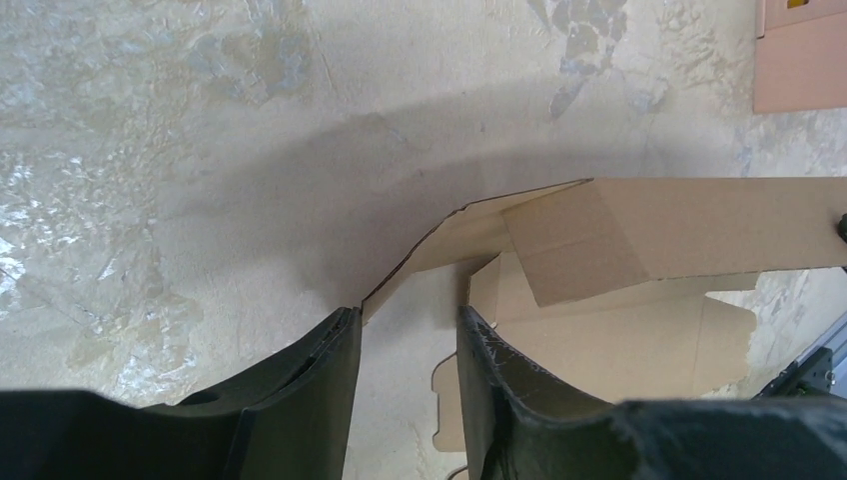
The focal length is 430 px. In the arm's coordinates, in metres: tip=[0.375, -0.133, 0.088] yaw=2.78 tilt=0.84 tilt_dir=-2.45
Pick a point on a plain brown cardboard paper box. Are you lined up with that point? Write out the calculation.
Plain brown cardboard paper box: at (621, 245)
Where the gripper would land if lowered vertically: (340, 277)
Gap right in the picture: about 0.070 m
Gap up in the picture: about 0.024 m
Picture right, in the arm's axes = (cos(yaw), sin(yaw)) = (cos(2.78), sin(2.78)) = (-0.935, 0.354)
Picture up, in the arm's axes = (-sin(yaw), cos(yaw)) = (-0.354, -0.935)
Move = gap right * picture right + gap up * picture up = 0.070 * (-0.935, 0.354) + 0.024 * (-0.354, -0.935) = (-0.074, 0.002) m
Target = tip + move = (0.375, -0.133) + (-0.074, 0.002) = (0.301, -0.131) m
Length of the move = sqrt((-0.074)^2 + 0.002^2) = 0.074 m
Lined up (within 0.02 m)? 0.074 >= 0.02, so no
